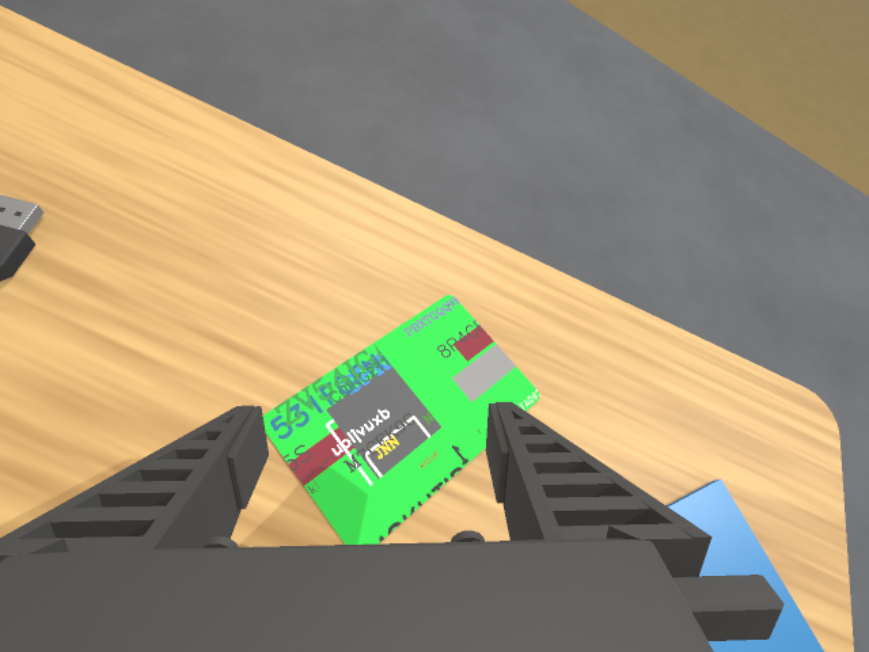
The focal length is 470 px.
The estimated depth of the card from the camera is 6.4 in.
The planar move that aligns the end effector with the point at <409, 231> is 0.3 in to the right and 1.1 in up.
In the camera picture, the vertical way to aim at the point at <425, 453> is down.
Straight-line range from the fingertips to the point at <87, 69>: 8.0 in.
